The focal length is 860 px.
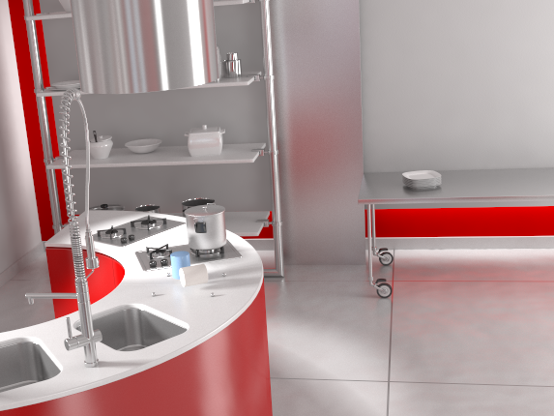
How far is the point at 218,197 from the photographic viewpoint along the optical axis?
6410 millimetres

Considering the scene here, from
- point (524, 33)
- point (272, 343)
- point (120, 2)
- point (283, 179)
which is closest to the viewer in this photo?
point (120, 2)

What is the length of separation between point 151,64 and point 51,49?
292 centimetres

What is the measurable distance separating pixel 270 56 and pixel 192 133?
2.40ft

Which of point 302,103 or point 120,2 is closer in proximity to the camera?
point 120,2

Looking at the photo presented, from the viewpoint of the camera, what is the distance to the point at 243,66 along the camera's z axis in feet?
20.1

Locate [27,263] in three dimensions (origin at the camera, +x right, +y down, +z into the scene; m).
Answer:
(-2.00, 0.45, 6.72)

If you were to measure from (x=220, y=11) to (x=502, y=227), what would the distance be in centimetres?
259

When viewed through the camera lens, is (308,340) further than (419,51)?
No

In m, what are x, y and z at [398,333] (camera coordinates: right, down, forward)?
(0.71, 0.74, 5.13)

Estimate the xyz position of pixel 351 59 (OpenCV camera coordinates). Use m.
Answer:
(0.50, -1.01, 5.93)

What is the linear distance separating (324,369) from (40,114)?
2841 mm

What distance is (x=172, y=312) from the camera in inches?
129

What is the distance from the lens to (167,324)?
3.26 meters

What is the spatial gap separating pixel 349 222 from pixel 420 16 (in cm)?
148

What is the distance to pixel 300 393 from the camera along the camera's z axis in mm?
4455

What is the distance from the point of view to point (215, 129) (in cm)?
593

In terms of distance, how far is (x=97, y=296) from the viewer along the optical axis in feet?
13.9

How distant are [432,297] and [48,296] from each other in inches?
132

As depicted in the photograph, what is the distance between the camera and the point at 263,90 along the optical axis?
20.2 ft

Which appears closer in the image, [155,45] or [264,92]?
[155,45]

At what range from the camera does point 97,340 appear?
2831 mm

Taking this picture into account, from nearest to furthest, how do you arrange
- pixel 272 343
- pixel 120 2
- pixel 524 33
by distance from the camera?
pixel 120 2 < pixel 272 343 < pixel 524 33
